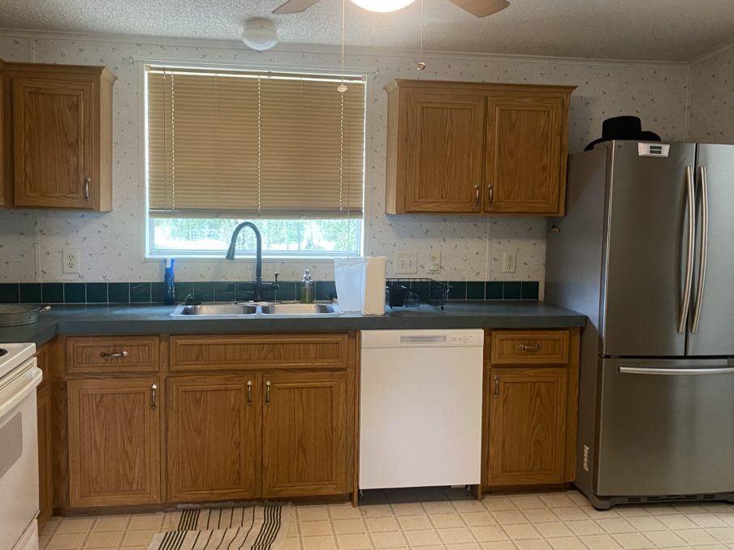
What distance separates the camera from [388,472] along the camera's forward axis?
322 centimetres

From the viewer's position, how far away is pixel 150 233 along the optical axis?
143 inches

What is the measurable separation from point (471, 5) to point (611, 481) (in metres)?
2.28

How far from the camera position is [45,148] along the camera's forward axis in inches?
125

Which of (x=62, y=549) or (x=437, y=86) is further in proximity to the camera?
(x=437, y=86)

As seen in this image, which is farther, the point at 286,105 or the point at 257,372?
the point at 286,105

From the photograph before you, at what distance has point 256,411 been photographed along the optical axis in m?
3.10

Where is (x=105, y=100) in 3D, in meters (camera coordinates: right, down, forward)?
(-1.30, -0.87, 3.35)

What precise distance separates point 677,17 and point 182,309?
2741 mm

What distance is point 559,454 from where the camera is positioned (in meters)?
3.37

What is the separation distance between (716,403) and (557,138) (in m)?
1.52

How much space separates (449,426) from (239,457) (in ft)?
3.30

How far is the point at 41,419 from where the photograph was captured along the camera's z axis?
2.82 metres

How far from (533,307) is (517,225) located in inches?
21.0

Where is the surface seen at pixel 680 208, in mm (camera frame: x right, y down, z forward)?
(1444, -305, 3093)

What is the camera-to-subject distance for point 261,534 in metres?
2.92

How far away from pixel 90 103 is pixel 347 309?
156cm

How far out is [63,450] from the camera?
9.77 feet

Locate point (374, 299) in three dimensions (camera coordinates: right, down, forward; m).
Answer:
(0.04, 0.12, 3.23)

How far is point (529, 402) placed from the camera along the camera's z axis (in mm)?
3328

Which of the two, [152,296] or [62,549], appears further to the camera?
[152,296]
